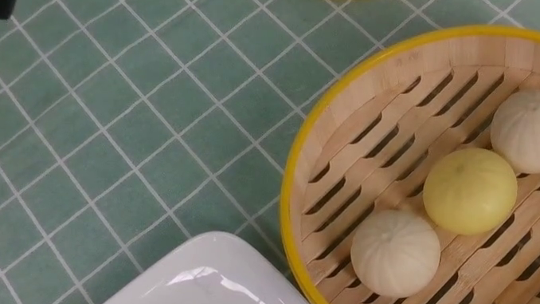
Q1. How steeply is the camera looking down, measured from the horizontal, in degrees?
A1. 56°

